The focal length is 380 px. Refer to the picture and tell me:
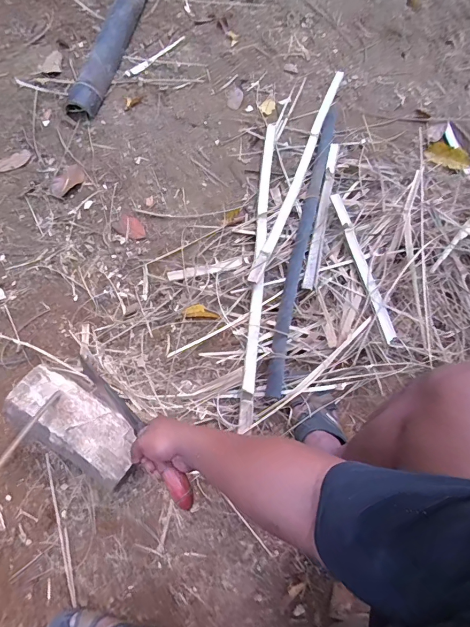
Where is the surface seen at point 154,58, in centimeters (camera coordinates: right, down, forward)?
(-27.1, -86.0, 128.7)

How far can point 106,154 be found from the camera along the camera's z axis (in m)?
1.111

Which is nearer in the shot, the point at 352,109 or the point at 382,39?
the point at 352,109

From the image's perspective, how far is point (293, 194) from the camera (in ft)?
3.409

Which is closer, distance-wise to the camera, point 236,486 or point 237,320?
point 236,486

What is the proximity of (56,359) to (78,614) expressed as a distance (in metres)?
0.478

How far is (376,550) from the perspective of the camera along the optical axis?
26.3cm

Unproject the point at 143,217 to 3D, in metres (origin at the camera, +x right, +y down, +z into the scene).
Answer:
(-0.246, -0.259, 1.029)

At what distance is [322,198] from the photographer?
3.301 ft

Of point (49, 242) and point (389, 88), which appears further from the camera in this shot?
point (389, 88)

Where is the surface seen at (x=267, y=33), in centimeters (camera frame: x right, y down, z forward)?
(11.2, -98.0, 134.0)

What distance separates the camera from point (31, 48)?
1302 millimetres

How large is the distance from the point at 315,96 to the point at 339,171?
0.327 m

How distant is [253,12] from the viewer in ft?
4.569

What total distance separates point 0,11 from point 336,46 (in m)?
1.211

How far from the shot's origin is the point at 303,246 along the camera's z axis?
96.3 centimetres

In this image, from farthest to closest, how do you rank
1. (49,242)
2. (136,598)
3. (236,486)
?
(49,242)
(136,598)
(236,486)

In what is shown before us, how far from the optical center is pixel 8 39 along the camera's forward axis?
131.9 centimetres

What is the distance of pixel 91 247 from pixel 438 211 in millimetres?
877

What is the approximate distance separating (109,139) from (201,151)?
0.278m

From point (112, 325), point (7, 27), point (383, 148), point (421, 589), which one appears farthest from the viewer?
point (7, 27)

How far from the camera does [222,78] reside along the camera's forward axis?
4.106 ft

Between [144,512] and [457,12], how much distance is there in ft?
6.428
